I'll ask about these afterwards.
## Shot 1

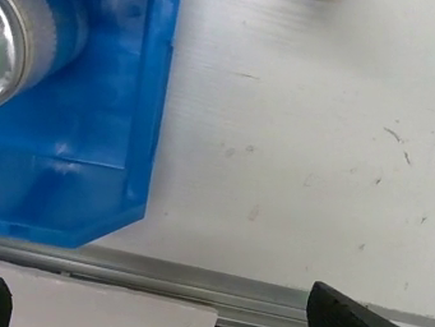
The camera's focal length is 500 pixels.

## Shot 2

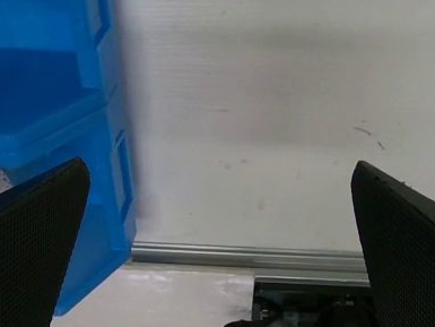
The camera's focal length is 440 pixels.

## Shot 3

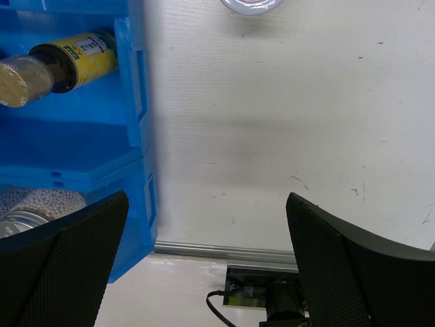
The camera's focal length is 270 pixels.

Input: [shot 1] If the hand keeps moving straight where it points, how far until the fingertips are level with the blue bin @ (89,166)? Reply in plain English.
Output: 7.4in from the fingertips.
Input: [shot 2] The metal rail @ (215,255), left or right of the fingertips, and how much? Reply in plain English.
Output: Should be 0.7in left.
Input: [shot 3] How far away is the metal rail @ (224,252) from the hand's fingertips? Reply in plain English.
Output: About 12.8in.
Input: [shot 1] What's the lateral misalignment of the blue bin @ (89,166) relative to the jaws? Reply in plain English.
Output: 2.4in left or so.
